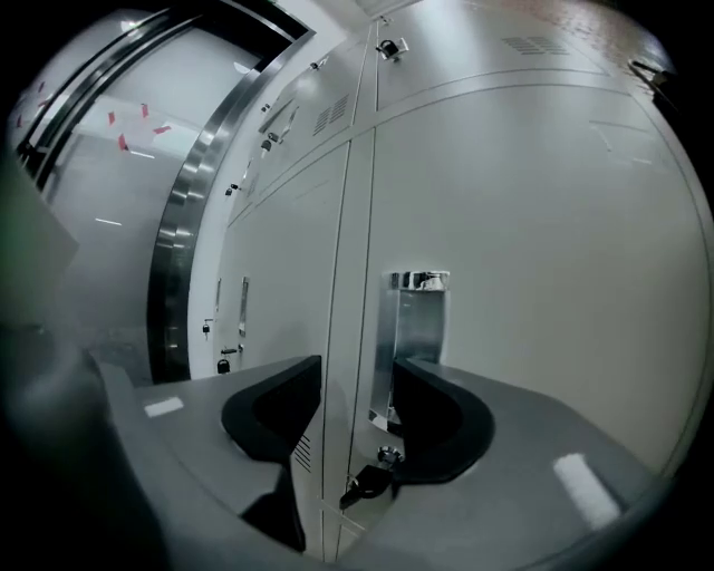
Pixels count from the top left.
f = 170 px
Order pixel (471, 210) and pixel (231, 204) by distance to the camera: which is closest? pixel (471, 210)
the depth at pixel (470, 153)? 3.7 inches
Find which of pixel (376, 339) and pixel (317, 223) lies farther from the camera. pixel (317, 223)
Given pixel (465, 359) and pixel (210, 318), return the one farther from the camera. pixel (210, 318)
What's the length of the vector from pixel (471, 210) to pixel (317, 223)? 5.9 inches
